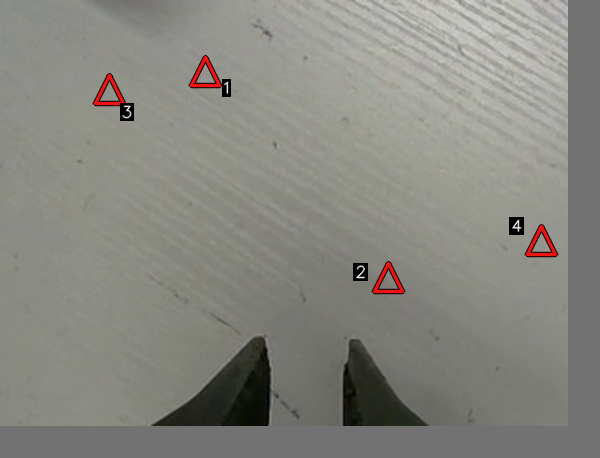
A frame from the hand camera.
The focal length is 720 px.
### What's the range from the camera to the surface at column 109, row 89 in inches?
about 9.9 inches

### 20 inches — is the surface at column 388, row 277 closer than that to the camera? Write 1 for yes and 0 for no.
1

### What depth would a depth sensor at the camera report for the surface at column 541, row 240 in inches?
about 9.0 inches

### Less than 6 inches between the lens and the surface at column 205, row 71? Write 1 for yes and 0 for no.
0

